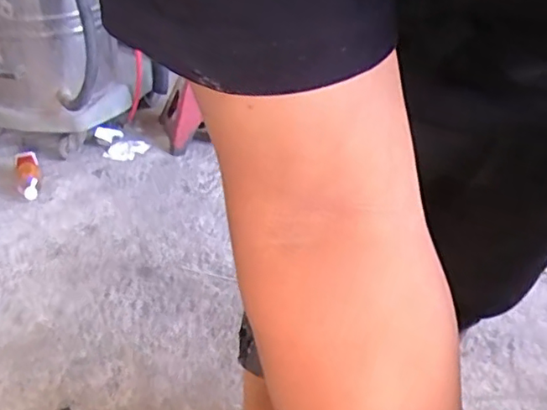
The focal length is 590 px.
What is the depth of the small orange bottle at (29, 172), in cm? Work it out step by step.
Edges: (24, 151), (32, 200)
Physical size ≈ 13.8 cm
Apparent size = √((32 - 24)² + (200 - 151)²) = 50 px
Depth = focal length × physical size / apparent size = 590 × 13.8 / 50 = 162.8 cm
